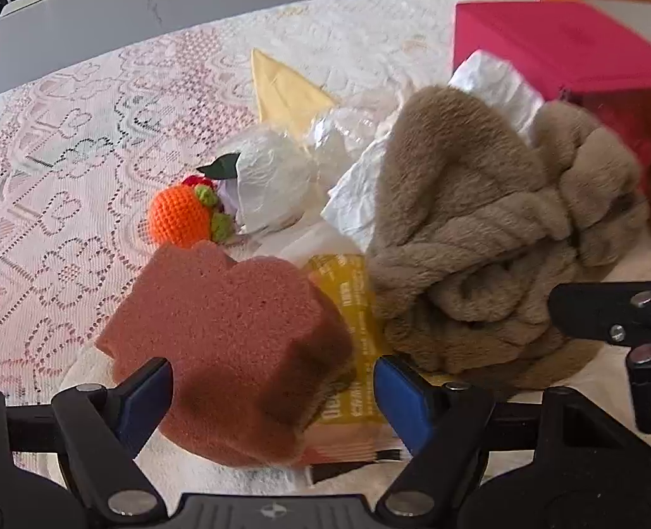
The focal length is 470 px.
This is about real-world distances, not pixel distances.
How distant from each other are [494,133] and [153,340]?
0.492 feet

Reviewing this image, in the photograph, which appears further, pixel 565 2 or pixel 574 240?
pixel 565 2

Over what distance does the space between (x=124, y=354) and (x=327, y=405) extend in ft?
0.277

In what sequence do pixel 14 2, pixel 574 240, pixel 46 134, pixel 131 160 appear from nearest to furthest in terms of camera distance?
1. pixel 574 240
2. pixel 131 160
3. pixel 46 134
4. pixel 14 2

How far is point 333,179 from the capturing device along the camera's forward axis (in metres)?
0.274

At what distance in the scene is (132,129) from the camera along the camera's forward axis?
1.287 ft

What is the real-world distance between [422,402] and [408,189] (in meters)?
0.085

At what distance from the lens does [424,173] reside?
16.3 centimetres

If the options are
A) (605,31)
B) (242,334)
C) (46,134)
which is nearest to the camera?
(242,334)

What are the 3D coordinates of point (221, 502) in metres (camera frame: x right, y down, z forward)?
(-0.014, 0.035, 0.062)

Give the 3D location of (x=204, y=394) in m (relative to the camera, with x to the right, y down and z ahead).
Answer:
(-0.039, 0.042, 0.146)

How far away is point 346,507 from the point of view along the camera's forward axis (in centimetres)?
6.3

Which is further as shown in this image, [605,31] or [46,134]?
[46,134]

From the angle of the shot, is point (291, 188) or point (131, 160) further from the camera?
point (131, 160)

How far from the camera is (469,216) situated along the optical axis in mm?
165

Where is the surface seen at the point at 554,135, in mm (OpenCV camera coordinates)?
(93, -50, 169)

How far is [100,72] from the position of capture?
490 millimetres

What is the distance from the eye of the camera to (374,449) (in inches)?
6.54

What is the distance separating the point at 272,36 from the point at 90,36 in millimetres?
1321

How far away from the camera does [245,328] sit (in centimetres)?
15.2

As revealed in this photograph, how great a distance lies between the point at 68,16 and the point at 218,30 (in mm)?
1247

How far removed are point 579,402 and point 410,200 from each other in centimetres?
9.7

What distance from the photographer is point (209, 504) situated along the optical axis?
0.062 metres
